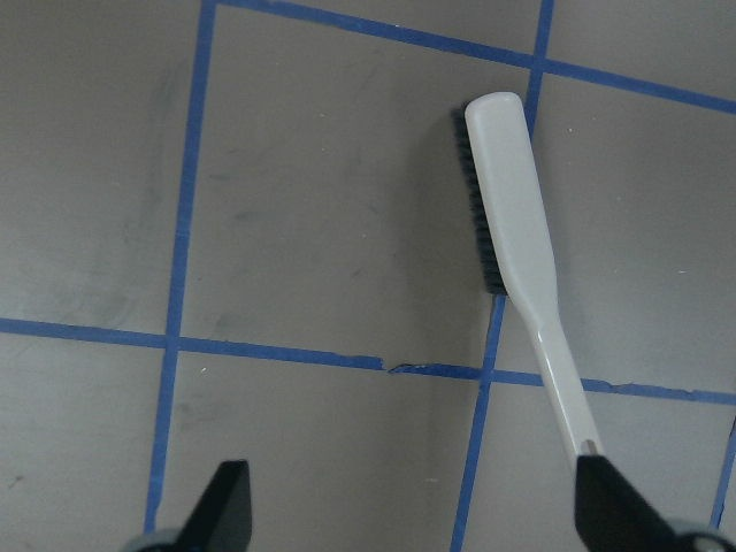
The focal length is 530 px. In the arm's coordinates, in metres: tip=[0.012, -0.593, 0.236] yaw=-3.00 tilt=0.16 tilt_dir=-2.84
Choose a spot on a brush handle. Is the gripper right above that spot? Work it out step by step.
Brush handle: pixel (495, 117)
Where the gripper would land: (337, 334)
Error right in the picture ≈ 0.100 m
Error up in the picture ≈ 0.146 m
Picture right, in the arm's axes = (cos(yaw), sin(yaw)) = (cos(-3.00), sin(-3.00)) = (-0.990, -0.141)
Picture up, in the arm's axes = (-sin(yaw), cos(yaw)) = (0.141, -0.990)
Move = error right · picture right + error up · picture up = 0.100 · (-0.990, -0.141) + 0.146 · (0.141, -0.990) = (-0.078, -0.159) m
Target = tip + move = (0.012, -0.593) + (-0.078, -0.159) = (-0.066, -0.752) m
Distance to move = √((-0.078)² + (-0.159)²) = 0.177 m
Lined up (within 0.02 m)? 0.177 ≥ 0.02, so no
